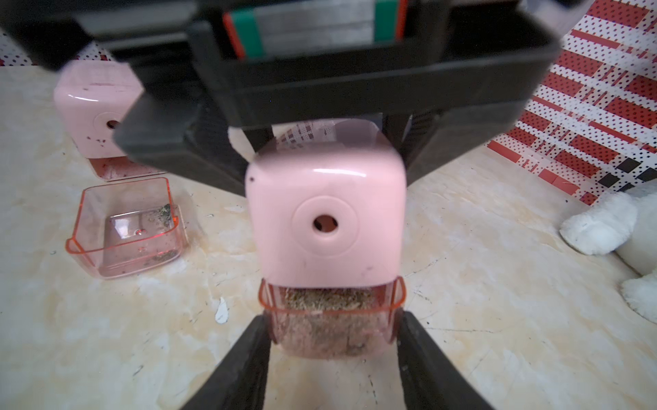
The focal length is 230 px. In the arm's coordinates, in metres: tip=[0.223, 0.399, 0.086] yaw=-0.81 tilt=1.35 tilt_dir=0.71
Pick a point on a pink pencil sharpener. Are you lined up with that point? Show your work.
Pink pencil sharpener: at (327, 177)
Where the gripper would land if lowered vertically: (307, 386)
Offset right in the picture ≈ -0.015 m, ignoring height (the point only appears right of the landing spot because of the viewpoint)
Offset up in the picture ≈ 0.014 m
Picture right, in the arm's axes = (cos(yaw), sin(yaw)) = (cos(-0.81), sin(-0.81)) = (0.689, -0.724)
Picture up, in the arm's axes = (-sin(yaw), cos(yaw)) = (0.724, 0.689)
Move = offset right · picture right + offset up · picture up = -0.015 · (0.689, -0.724) + 0.014 · (0.724, 0.689) = (0.000, 0.021) m
Goal = tip + move = (0.223, 0.399) + (0.000, 0.021) = (0.223, 0.420) m
Distance to move = √(0.000² + 0.021²) = 0.021 m
Lined up (within 0.02 m)? 0.021 ≥ 0.02, so no
